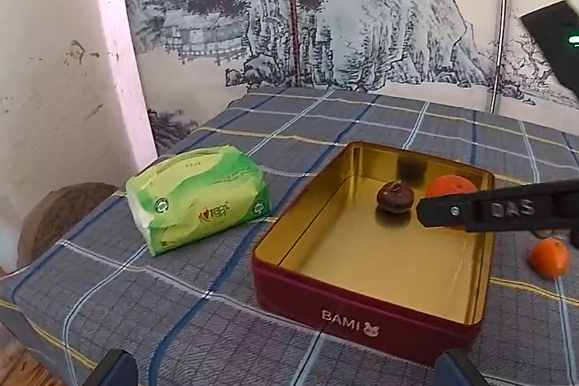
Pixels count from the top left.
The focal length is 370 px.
> Sanity check: how long is the green tissue pack really?
(A) 60 cm (B) 23 cm (C) 14 cm (D) 37 cm
C
> Which is further off, the dark brown wrinkled fruit seen at x=394, y=198 or the orange seen at x=549, y=258?
(A) the orange (B) the dark brown wrinkled fruit
B
> Depth reading at the green tissue pack?
(A) 35 cm (B) 62 cm (C) 110 cm (D) 20 cm
A
